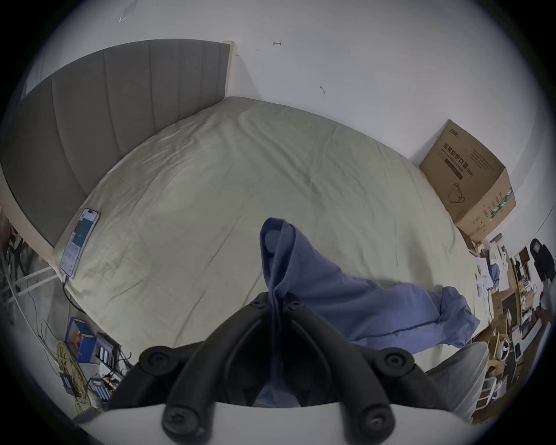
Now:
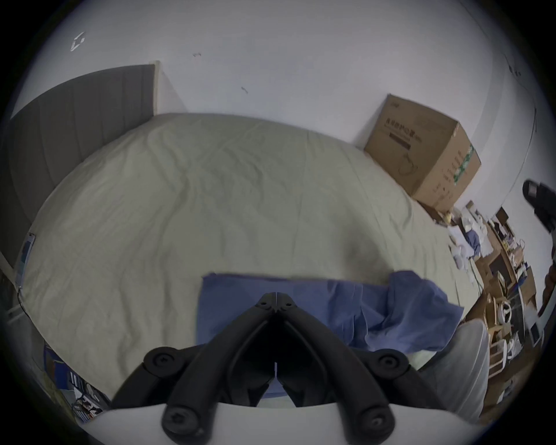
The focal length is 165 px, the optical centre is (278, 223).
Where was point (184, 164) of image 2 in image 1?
[299, 165]
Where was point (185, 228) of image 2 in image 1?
[328, 233]
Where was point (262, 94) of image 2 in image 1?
[339, 97]
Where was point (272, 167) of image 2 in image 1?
[368, 182]
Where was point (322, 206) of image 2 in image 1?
[406, 227]
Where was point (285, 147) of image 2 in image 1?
[368, 160]
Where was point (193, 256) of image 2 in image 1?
[342, 260]
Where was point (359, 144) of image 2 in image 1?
[415, 162]
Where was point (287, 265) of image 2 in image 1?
[394, 271]
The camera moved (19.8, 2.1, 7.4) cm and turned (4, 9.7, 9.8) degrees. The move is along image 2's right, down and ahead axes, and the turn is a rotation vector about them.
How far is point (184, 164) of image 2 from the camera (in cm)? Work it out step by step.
Same point in image 1: (299, 165)
Lens distortion: too large to triangulate
Depth by eye ≈ 35.9 cm
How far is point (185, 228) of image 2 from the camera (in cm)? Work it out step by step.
Same point in image 1: (328, 233)
Lens distortion: too large to triangulate
Depth by eye ≈ 24.0 cm
